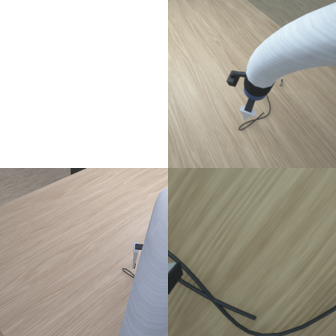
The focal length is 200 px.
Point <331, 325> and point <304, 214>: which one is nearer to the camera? Point <304, 214>.
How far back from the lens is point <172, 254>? Approximately 14.5 centimeters.
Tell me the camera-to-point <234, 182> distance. Approximately 12.8 centimeters.
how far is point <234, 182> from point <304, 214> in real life Approximately 5.3 centimeters.
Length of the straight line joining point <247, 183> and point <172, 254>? Approximately 7.7 centimeters.
